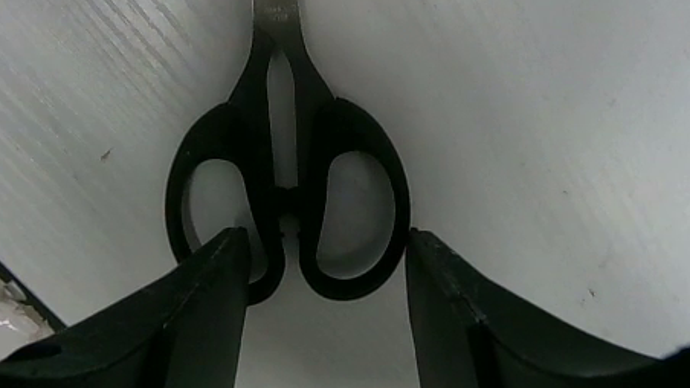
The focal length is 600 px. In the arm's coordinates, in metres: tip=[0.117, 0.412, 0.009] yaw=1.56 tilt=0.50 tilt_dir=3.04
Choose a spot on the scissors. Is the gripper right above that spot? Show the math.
Scissors: pixel (232, 133)
Going straight down, the gripper lands at: (324, 234)
Gap right in the picture ~ -0.021 m
Gap up in the picture ~ 0.027 m
Picture right, in the arm's axes = (cos(yaw), sin(yaw)) = (cos(1.56), sin(1.56)) = (0.011, 1.000)
Picture up, in the arm's axes = (-sin(yaw), cos(yaw)) = (-1.000, 0.011)
Move = gap right * picture right + gap up * picture up = -0.021 * (0.011, 1.000) + 0.027 * (-1.000, 0.011) = (-0.027, -0.021) m
New position = tip + move = (0.117, 0.412) + (-0.027, -0.021) = (0.090, 0.391) m
Length of the move = sqrt((-0.027)**2 + (-0.021)**2) = 0.034 m
Lined up (within 0.02 m)? 0.034 >= 0.02, so no
